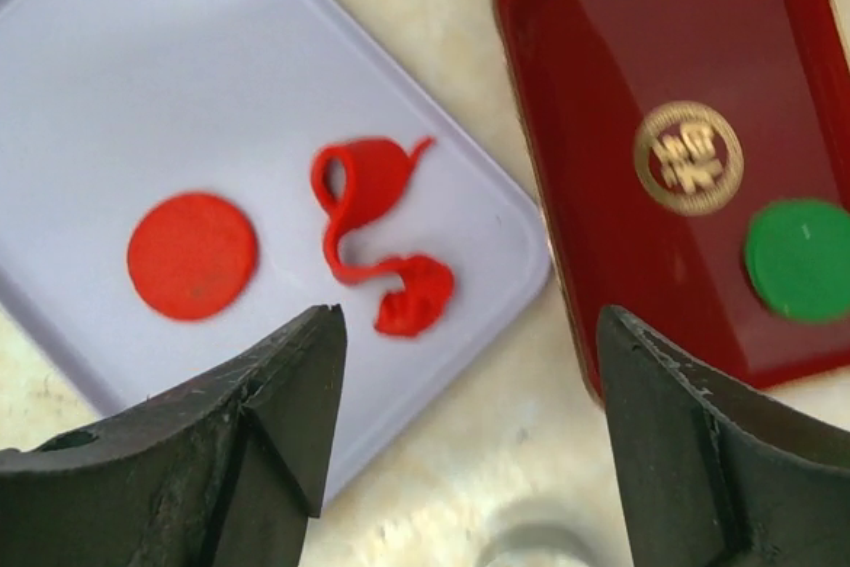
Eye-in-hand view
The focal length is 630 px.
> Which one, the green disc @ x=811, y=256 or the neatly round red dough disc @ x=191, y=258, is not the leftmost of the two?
the green disc
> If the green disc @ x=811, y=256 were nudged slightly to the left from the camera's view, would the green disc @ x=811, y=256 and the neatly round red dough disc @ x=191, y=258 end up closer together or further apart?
closer together
